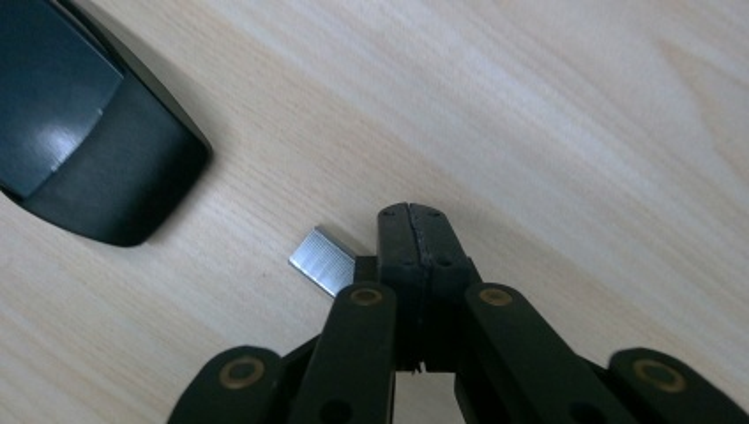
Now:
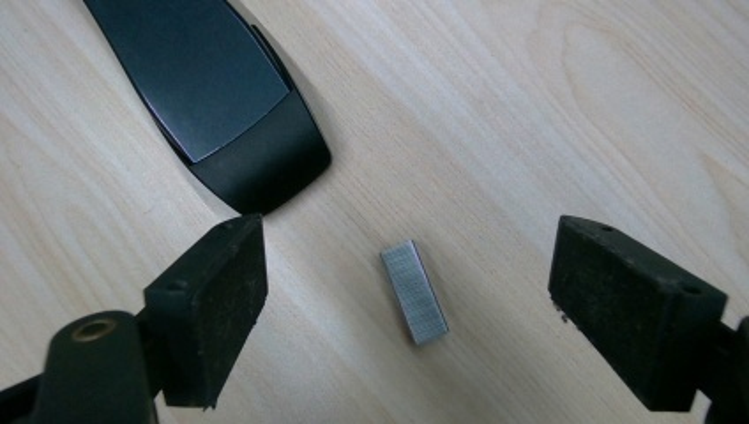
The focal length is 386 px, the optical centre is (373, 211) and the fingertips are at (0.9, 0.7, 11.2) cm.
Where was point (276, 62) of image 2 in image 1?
[100, 44]
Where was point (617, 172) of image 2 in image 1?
[562, 86]
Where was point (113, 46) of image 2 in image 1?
out of view
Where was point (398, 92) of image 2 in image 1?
[278, 47]
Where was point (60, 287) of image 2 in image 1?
out of view
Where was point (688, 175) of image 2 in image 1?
[646, 71]
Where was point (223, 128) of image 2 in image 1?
[52, 142]
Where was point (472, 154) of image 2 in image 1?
[384, 103]
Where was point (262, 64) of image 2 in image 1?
[80, 48]
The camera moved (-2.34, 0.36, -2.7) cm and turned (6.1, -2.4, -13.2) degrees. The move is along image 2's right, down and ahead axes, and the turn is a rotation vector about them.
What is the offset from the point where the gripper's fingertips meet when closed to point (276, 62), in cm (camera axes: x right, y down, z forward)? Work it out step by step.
Match in image 1: (100, 44)
Lens distortion: small
With the camera's turn undone = (100, 44) rotated by (-6.1, 2.4, 13.2) degrees = (172, 43)
Shift in x = 172 − 276 = -104 px
Pixels from centre = 172 − 373 = -201 px
Depth = (focal length × move right − pixels from centre × move ahead) ÷ shift = (386 × (-2.34) − (-201) × (-2.7)) ÷ (-104) = (-903.24 − 542.7) ÷ (-104) = -1445.94 ÷ (-104) = 13.9 cm
Right of the camera = (x − centre x) × depth ÷ focal length = (276 − 373) × 13.9 ÷ 386 = -3.5 cm
Down from the camera = (y − centre y) × depth ÷ focal length = (62 − 211) × 13.9 ÷ 386 = -5.4 cm
Offset = (right, down, depth) − fingertips = (-3.5, -5.4, 13.9) − (0.9, 0.7, 11.2) = (-4.4, -6.1, 2.7) cm
Between the fingers? no
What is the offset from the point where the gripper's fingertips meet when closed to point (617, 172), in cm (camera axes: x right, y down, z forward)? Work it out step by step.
Match in image 1: (562, 86)
Lens distortion: small
With the camera's turn undone = (562, 86) rotated by (-6.1, 2.4, 13.2) degrees = (597, 175)
Shift in x = 597 − 617 = -20 px
Pixels from centre = 597 − 373 = 224 px
Depth = (focal length × move right − pixels from centre × move ahead) ÷ shift = (386 × (-2.34) − 224 × (-2.7)) ÷ (-20) = (-903.24 − (-604.8)) ÷ (-20) = -298.44 ÷ (-20) = 14.9 cm
Right of the camera = (x − centre x) × depth ÷ focal length = (617 − 373) × 14.9 ÷ 386 = 9.4 cm
Down from the camera = (y − centre y) × depth ÷ focal length = (172 − 211) × 14.9 ÷ 386 = -1.5 cm
Offset = (right, down, depth) − fingertips = (9.4, -1.5, 14.9) − (0.9, 0.7, 11.2) = (8.5, -2.2, 3.7) cm
Between the fingers? no
